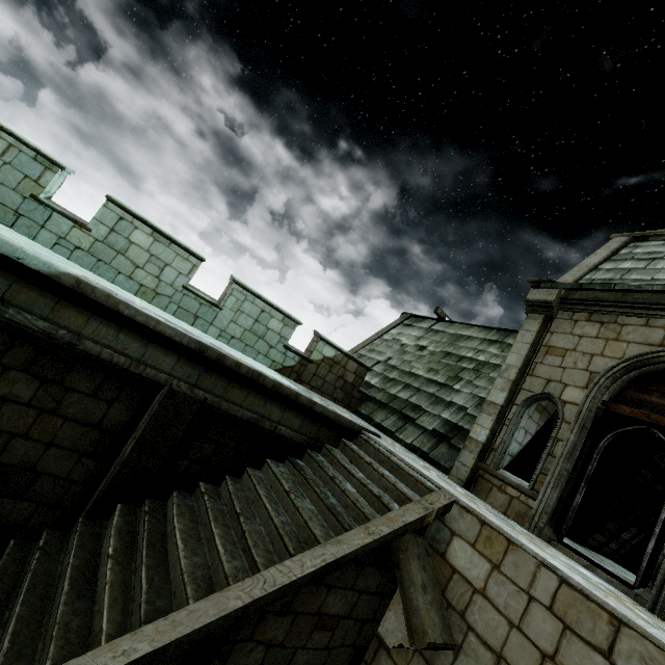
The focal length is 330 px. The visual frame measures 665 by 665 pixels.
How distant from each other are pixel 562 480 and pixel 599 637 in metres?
3.09

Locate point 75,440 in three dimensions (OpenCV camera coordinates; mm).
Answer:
(-3662, 1531, 4734)

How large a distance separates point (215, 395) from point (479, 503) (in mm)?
4870

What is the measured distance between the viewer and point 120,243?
7.57 m

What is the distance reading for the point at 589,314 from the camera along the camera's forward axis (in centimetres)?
689

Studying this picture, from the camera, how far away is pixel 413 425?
32.0ft

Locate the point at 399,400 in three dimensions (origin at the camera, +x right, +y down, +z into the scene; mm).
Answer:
(2230, 2264, 11062)

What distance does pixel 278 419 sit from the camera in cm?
600

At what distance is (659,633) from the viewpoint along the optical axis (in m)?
3.17

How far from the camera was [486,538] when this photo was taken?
4207 mm

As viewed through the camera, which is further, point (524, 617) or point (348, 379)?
point (348, 379)

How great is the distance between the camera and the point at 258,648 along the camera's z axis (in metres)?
3.70

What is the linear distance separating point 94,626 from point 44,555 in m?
1.35

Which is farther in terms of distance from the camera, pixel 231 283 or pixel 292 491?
pixel 231 283

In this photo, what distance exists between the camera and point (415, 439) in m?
9.24

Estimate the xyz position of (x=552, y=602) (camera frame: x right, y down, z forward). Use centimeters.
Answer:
(230, 282, 348)

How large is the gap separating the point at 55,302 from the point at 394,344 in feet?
40.6

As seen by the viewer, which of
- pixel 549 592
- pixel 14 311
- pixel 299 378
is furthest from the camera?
pixel 299 378

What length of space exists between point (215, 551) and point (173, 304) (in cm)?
591

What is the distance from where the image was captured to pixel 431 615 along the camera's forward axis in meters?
3.91

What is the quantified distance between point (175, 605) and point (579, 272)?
10.2 metres

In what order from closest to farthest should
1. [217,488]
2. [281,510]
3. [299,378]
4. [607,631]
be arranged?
[607,631], [281,510], [217,488], [299,378]

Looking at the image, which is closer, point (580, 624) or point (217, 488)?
point (580, 624)
